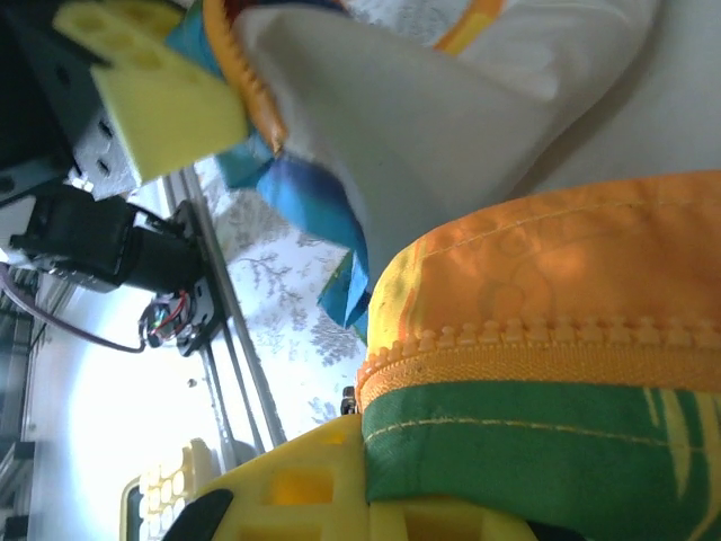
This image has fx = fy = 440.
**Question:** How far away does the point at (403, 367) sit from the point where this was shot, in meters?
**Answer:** 0.064 meters

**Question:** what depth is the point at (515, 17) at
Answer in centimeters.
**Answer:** 22.8 centimeters

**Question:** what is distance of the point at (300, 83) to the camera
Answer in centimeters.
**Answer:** 13.1 centimeters

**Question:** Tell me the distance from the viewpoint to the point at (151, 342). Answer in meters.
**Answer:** 0.487 meters

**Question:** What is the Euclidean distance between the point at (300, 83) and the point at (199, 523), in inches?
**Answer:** 4.6 inches

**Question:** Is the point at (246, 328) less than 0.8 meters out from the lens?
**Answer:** yes

